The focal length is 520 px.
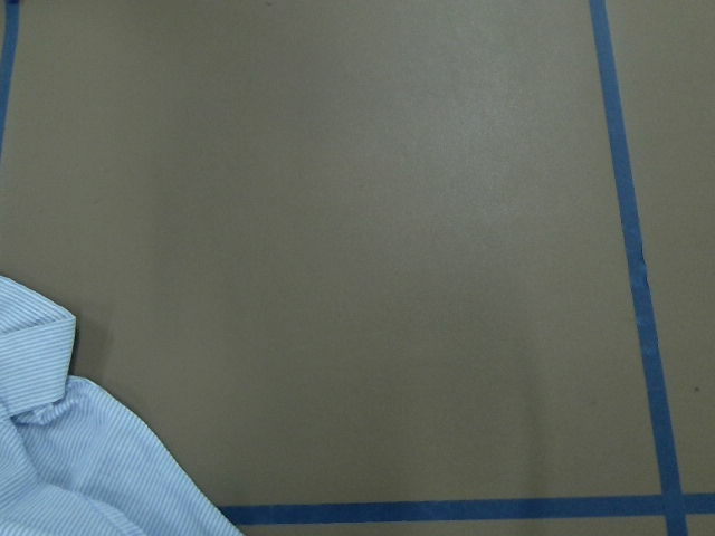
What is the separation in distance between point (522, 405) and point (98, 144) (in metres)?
0.308

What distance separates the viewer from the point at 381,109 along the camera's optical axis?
328 millimetres

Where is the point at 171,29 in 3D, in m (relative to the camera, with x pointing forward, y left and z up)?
(0.354, 0.129, 0.163)

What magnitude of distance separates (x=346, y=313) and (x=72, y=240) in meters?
0.180

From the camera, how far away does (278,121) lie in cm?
33.2

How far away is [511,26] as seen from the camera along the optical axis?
0.333 m

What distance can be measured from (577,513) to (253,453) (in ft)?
0.571

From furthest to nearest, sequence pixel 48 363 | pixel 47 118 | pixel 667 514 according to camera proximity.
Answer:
pixel 47 118 > pixel 48 363 > pixel 667 514

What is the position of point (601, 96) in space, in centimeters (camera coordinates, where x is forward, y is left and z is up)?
(31.8, -14.9, 10.5)

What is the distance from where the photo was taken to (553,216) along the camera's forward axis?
0.303 m

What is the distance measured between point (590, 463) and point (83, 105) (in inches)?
14.97

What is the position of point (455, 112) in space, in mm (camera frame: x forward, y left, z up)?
(323, -60, 97)

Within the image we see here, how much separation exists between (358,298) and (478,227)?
83 millimetres

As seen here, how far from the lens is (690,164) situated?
0.996 ft

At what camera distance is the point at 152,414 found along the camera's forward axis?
11.60 inches

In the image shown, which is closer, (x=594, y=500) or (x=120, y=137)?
(x=594, y=500)

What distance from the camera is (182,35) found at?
13.87 inches

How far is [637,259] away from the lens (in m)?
0.294

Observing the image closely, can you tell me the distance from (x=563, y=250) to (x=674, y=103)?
11.7cm

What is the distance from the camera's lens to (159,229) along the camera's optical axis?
1.053ft

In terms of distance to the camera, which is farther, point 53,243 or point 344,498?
point 53,243

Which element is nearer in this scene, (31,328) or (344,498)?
(344,498)

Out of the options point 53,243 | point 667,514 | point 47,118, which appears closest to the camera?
point 667,514
